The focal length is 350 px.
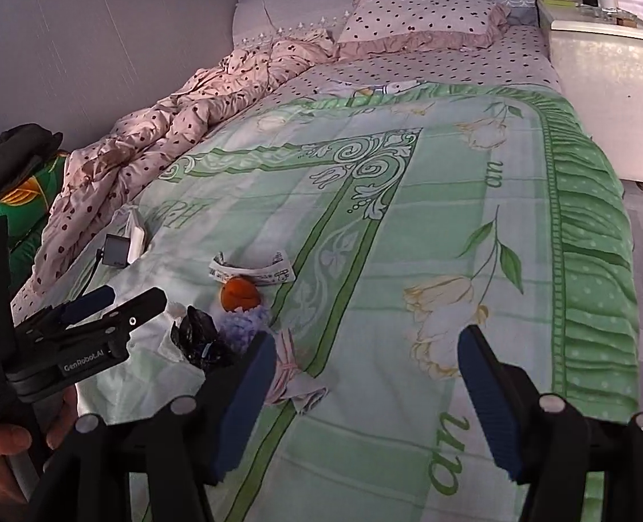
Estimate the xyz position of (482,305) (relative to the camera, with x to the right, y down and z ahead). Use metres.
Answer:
(0.144, 0.042, 0.293)

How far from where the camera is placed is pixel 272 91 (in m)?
1.458

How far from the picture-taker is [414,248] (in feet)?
1.268

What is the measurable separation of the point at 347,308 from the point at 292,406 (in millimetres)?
120

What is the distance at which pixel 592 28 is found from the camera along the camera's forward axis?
650mm

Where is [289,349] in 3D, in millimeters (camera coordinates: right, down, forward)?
(-31, 82, 320)

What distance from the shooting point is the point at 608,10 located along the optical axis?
2.318ft

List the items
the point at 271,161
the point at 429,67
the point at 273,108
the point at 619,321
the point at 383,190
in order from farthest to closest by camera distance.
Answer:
1. the point at 429,67
2. the point at 273,108
3. the point at 271,161
4. the point at 383,190
5. the point at 619,321

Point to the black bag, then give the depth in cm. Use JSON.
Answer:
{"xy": [202, 340], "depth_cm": 34.6}

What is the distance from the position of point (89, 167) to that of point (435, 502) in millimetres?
1230

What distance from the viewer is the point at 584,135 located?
0.412 m

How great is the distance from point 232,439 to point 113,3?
7.693 feet

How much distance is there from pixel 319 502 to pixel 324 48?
182.5 centimetres

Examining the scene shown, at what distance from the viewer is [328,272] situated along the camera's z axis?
42.5 centimetres

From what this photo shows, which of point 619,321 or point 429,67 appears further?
point 429,67

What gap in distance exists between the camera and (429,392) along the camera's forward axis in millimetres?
259

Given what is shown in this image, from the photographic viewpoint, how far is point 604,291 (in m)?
0.253

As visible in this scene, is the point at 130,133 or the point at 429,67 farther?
the point at 130,133
